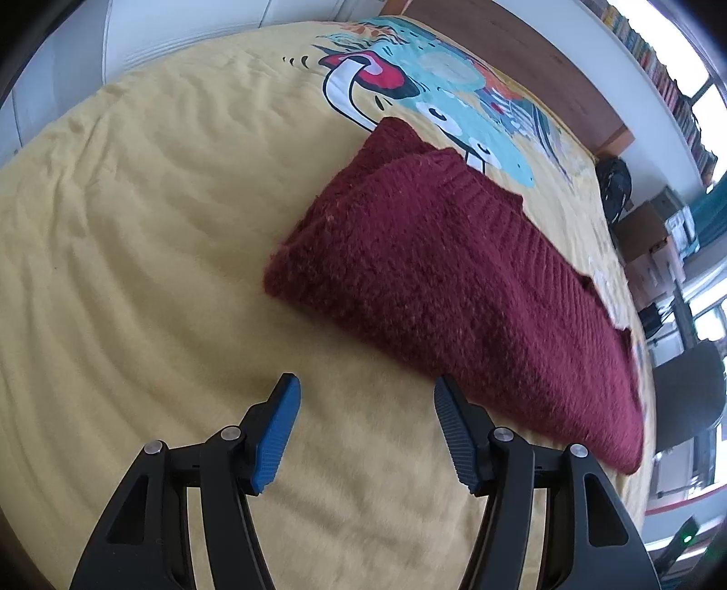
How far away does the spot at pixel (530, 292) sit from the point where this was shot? 18.3 centimeters
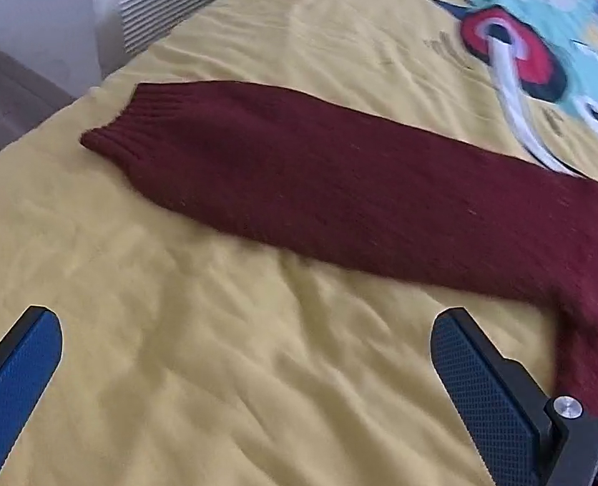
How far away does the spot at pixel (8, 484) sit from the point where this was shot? 17.0 centimeters
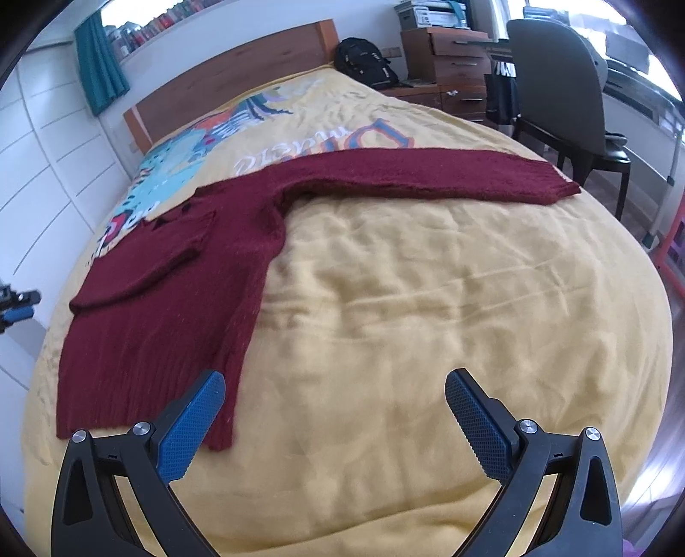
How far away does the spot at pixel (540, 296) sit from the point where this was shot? 17.2 centimeters
